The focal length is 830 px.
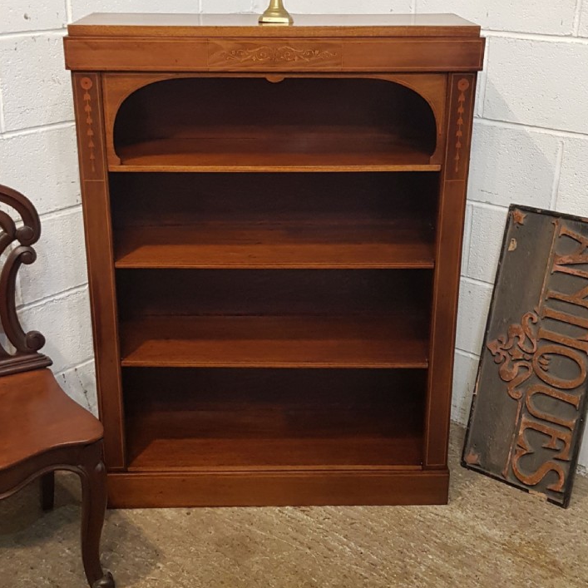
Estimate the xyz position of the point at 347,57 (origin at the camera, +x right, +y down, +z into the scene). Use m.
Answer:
(0.11, -0.50, 1.74)

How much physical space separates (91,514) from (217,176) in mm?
920

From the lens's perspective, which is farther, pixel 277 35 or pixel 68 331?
pixel 68 331

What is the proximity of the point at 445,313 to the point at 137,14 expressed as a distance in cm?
105

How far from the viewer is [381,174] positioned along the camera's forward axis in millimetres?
2232

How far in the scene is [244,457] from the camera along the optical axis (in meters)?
2.20

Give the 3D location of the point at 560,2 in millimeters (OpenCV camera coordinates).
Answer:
(658, -719, 2022)

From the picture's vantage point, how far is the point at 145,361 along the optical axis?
206cm

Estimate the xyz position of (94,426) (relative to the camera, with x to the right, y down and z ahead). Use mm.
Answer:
(-413, 273, 1731)

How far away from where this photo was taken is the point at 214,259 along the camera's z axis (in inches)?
77.8

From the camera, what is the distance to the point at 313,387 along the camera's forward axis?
8.08 ft

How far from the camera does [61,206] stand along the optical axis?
216cm

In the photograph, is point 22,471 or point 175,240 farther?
point 175,240

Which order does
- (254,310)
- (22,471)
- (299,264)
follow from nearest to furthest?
1. (22,471)
2. (299,264)
3. (254,310)

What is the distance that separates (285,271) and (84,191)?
70 centimetres

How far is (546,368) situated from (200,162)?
108cm

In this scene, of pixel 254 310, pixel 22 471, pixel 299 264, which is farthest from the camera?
pixel 254 310

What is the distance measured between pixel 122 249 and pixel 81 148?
298mm

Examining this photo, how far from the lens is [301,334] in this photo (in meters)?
2.20

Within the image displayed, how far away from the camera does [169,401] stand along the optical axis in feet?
7.91

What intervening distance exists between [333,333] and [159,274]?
0.52 metres

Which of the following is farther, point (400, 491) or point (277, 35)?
point (400, 491)

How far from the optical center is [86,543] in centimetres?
181
